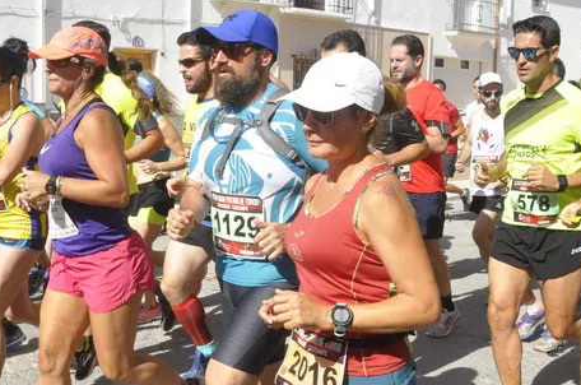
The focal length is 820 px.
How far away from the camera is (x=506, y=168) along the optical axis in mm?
4939

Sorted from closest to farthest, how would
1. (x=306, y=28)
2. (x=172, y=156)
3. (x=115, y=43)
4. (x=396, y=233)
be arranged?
1. (x=396, y=233)
2. (x=172, y=156)
3. (x=115, y=43)
4. (x=306, y=28)

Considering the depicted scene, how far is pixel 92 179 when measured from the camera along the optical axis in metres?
3.68

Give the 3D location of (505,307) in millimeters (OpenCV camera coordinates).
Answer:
(1153, 620, 4432)

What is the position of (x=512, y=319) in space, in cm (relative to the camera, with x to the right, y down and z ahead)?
(120, 68, 444)

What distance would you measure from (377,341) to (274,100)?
1.41m

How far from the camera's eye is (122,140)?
373 centimetres

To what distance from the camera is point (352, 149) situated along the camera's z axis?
8.40 ft

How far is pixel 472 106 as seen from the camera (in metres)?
12.4

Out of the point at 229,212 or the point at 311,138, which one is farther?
the point at 229,212

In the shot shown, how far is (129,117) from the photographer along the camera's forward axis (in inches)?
235

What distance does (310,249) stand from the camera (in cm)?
255

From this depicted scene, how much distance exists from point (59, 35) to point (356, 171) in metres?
1.79

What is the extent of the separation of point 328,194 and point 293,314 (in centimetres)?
44

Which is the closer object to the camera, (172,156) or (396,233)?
(396,233)

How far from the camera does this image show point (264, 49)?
3660 millimetres

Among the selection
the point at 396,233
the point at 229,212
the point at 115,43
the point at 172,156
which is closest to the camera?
the point at 396,233

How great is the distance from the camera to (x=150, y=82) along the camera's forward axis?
6499mm

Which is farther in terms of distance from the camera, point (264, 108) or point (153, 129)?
point (153, 129)

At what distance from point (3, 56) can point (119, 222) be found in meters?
1.35

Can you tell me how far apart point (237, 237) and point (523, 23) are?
225cm

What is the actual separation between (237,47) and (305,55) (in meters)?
17.5

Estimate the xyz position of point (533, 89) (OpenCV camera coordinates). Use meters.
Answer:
(1.38, -0.58, 4.73)
